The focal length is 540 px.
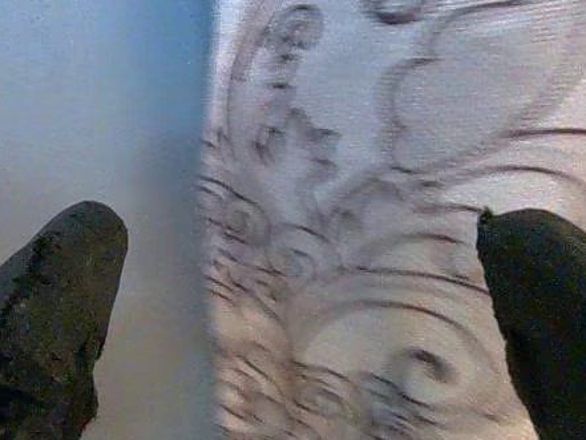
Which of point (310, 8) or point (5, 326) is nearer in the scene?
point (5, 326)

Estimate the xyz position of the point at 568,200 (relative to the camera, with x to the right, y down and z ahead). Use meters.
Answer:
(0.067, -0.005, 0.135)

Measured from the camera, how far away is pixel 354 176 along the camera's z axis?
150mm

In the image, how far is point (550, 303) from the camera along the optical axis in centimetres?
8.2

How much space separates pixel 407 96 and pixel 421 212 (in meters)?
0.031

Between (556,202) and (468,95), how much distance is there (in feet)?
0.113

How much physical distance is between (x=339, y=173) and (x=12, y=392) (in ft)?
0.349

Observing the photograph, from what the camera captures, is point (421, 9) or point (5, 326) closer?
point (5, 326)

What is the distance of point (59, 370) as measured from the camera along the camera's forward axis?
0.229ft

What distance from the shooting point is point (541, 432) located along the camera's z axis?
0.087 meters

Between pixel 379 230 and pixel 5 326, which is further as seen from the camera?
pixel 379 230

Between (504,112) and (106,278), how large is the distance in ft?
0.319

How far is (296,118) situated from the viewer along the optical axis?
5.98 inches

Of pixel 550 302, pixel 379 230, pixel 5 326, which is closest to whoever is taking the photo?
pixel 5 326

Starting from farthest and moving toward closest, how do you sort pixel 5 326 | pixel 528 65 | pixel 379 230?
pixel 379 230
pixel 528 65
pixel 5 326

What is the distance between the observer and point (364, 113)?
14.3cm

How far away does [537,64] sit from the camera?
0.404 ft

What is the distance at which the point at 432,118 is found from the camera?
0.446ft

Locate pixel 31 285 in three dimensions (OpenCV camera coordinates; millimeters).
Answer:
(-34, 8, 68)

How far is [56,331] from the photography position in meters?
0.070

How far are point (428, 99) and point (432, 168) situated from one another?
1.8cm

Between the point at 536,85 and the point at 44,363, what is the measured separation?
11.6cm

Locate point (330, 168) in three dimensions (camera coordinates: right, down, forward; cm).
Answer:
(1.0, -1.5, 15.2)
